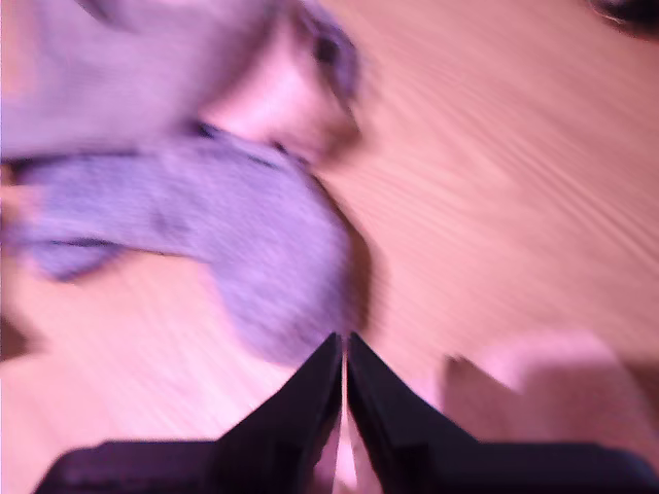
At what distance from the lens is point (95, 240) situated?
25.1 cm

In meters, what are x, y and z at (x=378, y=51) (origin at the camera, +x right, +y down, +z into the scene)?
(0.026, -0.122, 0.289)

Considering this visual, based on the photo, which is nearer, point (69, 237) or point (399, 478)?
point (399, 478)

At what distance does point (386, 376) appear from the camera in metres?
0.103

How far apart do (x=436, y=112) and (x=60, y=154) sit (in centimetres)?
21.6

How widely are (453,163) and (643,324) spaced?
12.0cm

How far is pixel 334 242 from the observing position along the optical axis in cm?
21.9

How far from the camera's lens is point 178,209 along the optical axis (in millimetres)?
253

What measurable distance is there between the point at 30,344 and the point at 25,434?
0.048 m

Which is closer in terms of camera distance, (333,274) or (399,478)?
(399,478)

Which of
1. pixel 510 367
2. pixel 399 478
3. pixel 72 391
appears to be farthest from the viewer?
pixel 72 391

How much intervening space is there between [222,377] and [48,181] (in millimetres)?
158

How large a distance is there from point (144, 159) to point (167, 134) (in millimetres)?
29

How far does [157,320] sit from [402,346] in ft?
0.437

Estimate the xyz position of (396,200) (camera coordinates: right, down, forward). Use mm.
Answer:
(33, -27, 256)

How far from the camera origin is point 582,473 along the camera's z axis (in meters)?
0.053

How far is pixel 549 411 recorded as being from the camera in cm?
20.9

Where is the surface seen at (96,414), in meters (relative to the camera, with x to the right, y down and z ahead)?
(-0.125, 0.086, 0.244)

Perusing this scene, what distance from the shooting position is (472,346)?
22.5cm

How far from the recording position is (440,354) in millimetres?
226

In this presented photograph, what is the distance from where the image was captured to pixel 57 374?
0.255 m

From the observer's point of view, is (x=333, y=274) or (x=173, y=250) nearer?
(x=333, y=274)

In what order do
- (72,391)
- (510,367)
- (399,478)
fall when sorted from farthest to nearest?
(72,391) → (510,367) → (399,478)
